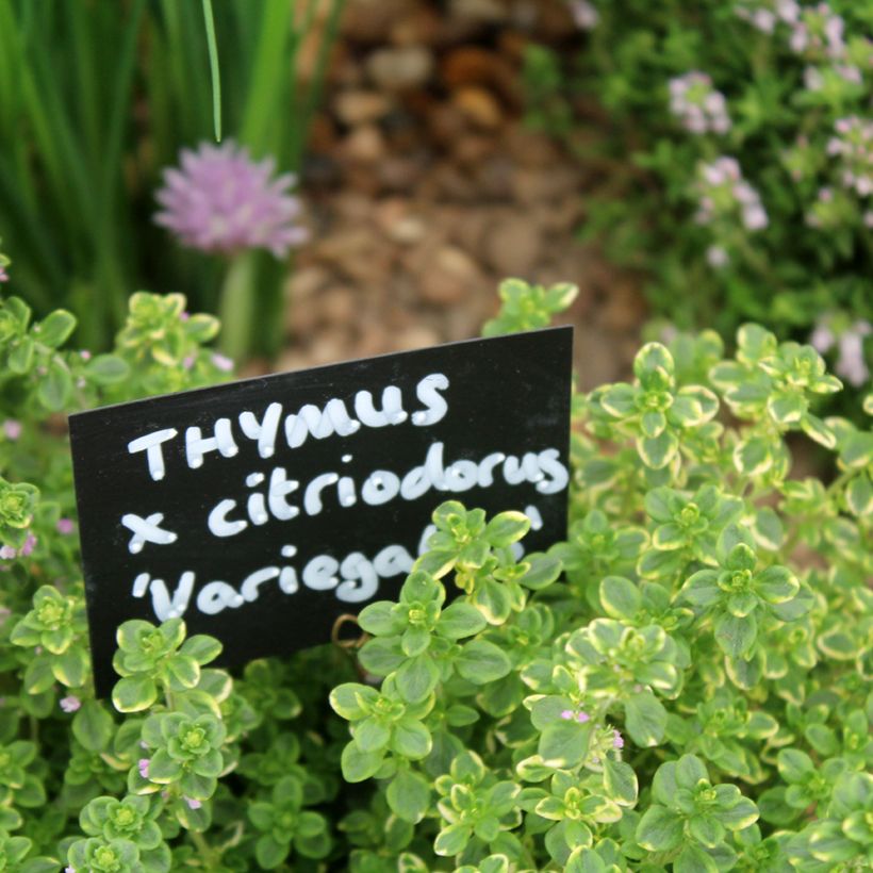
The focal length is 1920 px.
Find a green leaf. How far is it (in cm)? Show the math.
Position in the image: (409, 795)
Opposite edges: (402, 769), (415, 823)
Span in the image = √((415 − 402)² + (823 − 769)²) = 56 px
Real span ≈ 1.0 cm
Distance from the camera = focal length × real span ÷ span in the image = 1920 × 1.0 ÷ 56 = 34.3 cm
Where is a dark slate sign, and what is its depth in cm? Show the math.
Position in the image: (312, 484)
Opposite edges: (86, 561), (567, 404)
Span in the image = √((567 − 86)² + (561 − 404)²) = 506 px
Real span ≈ 9.7 cm
Distance from the camera = focal length × real span ÷ span in the image = 1920 × 9.7 ÷ 506 = 36.8 cm
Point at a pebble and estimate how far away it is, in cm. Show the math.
Position in the image: (400, 67)
Opposite edges: (367, 70), (432, 64)
Span in the image = √((432 − 367)² + (70 − 64)²) = 65 px
Real span ≈ 2.2 cm
Distance from the camera = focal length × real span ÷ span in the image = 1920 × 2.2 ÷ 65 = 65.0 cm
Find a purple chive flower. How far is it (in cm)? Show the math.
Position in the image: (229, 202)
Opposite edges: (164, 184), (305, 229)
Span in the image = √((305 − 164)² + (229 − 184)²) = 148 px
Real span ≈ 3.9 cm
Distance from the camera = focal length × real span ÷ span in the image = 1920 × 3.9 ÷ 148 = 50.6 cm
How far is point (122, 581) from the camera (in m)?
0.36
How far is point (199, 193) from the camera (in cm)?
50.1
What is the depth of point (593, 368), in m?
0.58
